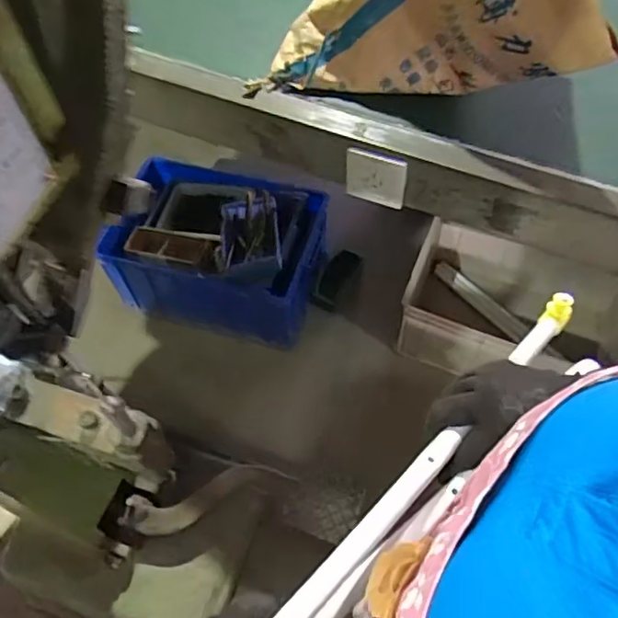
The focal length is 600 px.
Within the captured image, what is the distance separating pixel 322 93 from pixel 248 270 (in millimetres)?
627

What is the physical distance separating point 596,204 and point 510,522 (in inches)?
24.36

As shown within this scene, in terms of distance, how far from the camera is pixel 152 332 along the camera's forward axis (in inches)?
69.34

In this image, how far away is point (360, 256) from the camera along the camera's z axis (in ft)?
6.34

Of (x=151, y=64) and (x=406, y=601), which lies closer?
(x=406, y=601)

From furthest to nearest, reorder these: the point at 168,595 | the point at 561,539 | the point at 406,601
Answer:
the point at 168,595, the point at 406,601, the point at 561,539

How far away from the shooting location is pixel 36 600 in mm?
1257

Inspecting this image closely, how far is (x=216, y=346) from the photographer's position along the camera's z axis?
1.70m

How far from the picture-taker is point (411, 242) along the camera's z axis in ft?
6.56

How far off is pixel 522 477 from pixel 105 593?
124.3 cm

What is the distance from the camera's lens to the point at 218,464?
146.3 cm

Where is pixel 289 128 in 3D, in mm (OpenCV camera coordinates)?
(-30, -272, 901)

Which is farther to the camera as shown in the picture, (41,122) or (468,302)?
(468,302)

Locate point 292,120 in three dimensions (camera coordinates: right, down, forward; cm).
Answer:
(-2.4, -27.9, 88.6)

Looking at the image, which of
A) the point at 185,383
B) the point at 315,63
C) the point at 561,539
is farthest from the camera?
the point at 185,383

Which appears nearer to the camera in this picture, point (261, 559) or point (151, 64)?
point (151, 64)

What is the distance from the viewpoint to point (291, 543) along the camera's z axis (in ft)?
4.46

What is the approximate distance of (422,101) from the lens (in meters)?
0.91

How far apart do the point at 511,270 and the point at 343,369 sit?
61.8 centimetres

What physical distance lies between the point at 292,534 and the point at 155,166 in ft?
3.70

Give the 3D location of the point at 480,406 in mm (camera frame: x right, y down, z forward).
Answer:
(125, 71, 437)

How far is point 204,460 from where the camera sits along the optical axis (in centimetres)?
144.6

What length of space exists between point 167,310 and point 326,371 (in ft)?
1.63
